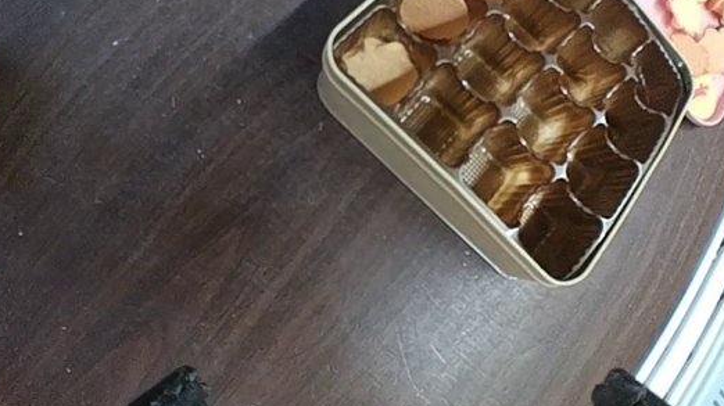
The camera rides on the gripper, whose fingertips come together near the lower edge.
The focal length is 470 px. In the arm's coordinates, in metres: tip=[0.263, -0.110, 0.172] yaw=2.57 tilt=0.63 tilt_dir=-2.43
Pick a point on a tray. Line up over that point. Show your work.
Tray: pixel (509, 125)
Spot straight below the gripper: (341, 307)
Error right in the image ≈ 0.082 m
Error up in the image ≈ 0.098 m
Image right, in the arm's axes = (cos(yaw), sin(yaw)) = (cos(2.57), sin(2.57)) = (-0.841, 0.541)
Image up, in the arm's axes = (-sin(yaw), cos(yaw)) = (-0.541, -0.841)
Move = error right × image right + error up × image up = 0.082 × (-0.841, 0.541) + 0.098 × (-0.541, -0.841) = (-0.122, -0.038) m
Goal = tip + move = (0.263, -0.110) + (-0.122, -0.038) = (0.141, -0.148) m
Length of the move = √((-0.122)² + (-0.038)²) = 0.128 m
Already lined up (within 0.02 m)? 0.128 ≥ 0.02, so no
